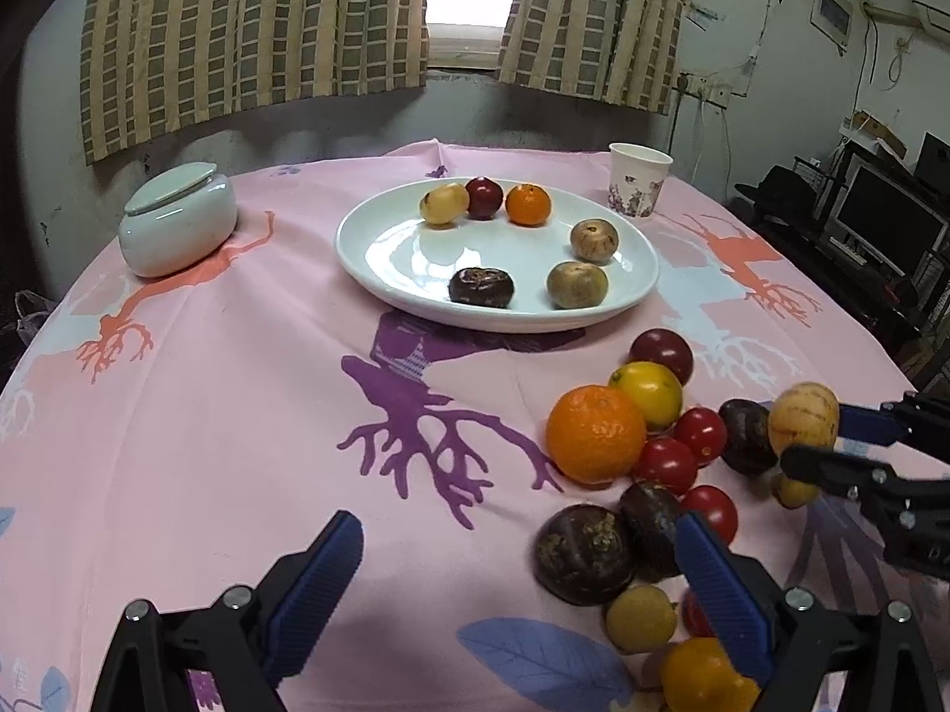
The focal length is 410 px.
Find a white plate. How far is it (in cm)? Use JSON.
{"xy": [385, 245], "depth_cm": 30.6}
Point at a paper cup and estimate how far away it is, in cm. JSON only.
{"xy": [638, 179], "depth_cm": 37.7}
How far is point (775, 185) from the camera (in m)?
0.971
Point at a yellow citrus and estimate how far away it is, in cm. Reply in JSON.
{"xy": [646, 394], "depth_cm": 19.5}
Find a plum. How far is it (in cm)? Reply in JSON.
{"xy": [661, 354], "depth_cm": 22.3}
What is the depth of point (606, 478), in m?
0.175
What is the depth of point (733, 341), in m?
0.288
